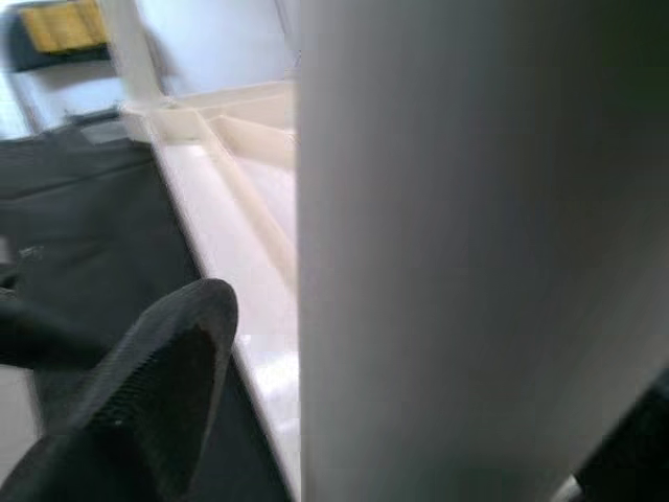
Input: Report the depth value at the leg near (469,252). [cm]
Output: Roughly 4.1 centimetres.
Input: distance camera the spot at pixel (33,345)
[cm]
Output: Roughly 13.0 centimetres.
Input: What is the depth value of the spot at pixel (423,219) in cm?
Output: Roughly 4.1 centimetres.
